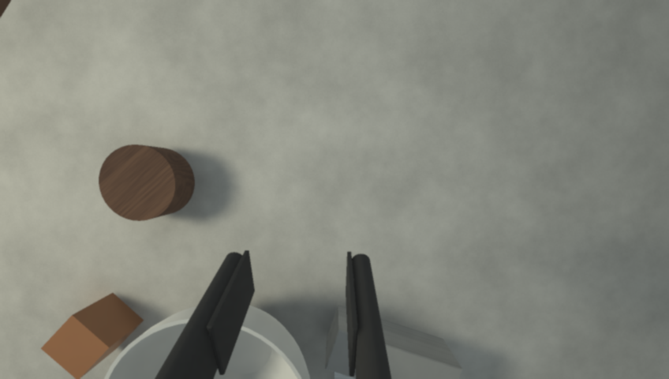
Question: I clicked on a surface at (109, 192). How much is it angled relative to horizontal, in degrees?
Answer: 0 degrees

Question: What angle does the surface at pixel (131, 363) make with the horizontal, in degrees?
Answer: 80 degrees

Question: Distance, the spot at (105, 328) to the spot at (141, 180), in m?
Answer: 0.13 metres

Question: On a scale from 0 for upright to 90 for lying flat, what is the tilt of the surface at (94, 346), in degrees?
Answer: 90 degrees

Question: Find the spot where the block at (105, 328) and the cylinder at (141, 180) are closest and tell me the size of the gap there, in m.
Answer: 0.08 metres

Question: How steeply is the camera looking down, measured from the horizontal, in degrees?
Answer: 86 degrees

